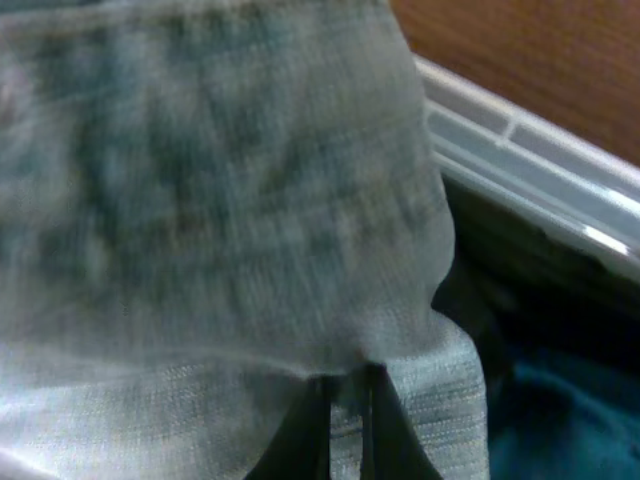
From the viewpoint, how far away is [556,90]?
0.687 feet

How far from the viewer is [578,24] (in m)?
0.204

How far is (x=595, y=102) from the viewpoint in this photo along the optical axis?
20.7 centimetres

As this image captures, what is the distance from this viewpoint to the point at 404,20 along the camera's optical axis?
0.216 meters

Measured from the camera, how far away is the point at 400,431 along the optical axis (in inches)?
2.61

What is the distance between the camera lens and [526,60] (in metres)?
0.210

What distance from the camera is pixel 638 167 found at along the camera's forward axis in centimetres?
20.8

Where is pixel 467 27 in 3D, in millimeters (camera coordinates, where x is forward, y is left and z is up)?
(212, -73, 106)

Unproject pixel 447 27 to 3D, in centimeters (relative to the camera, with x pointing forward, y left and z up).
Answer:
(21.3, -6.4, 10.6)

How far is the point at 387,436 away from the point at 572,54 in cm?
21.7

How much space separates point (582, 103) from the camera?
0.683ft

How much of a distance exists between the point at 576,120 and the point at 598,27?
0.044 meters

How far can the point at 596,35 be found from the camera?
0.203 m

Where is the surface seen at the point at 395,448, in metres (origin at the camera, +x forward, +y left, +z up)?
(0.062, -0.011, -0.030)

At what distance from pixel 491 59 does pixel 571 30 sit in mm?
39
